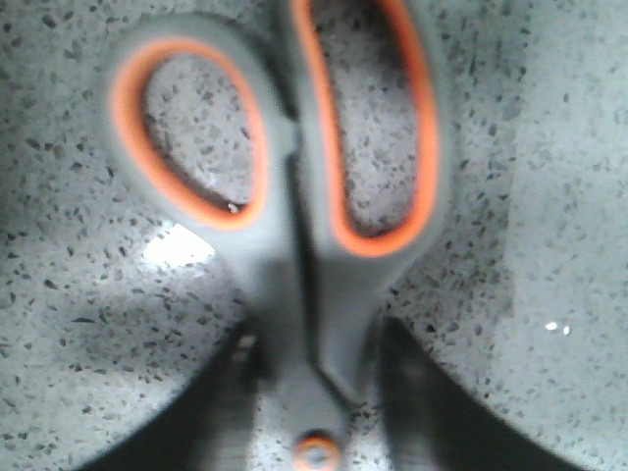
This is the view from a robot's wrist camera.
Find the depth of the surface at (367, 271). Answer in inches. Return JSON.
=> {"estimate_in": 4.5}
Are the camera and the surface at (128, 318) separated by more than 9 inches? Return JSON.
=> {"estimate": false}
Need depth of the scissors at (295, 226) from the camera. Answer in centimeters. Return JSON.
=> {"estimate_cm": 11.4}
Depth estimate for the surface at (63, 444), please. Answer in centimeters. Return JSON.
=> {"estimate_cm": 13.4}
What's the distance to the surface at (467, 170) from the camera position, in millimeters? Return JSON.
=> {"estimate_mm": 122}
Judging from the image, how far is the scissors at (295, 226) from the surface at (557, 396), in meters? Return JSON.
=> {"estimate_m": 0.087}
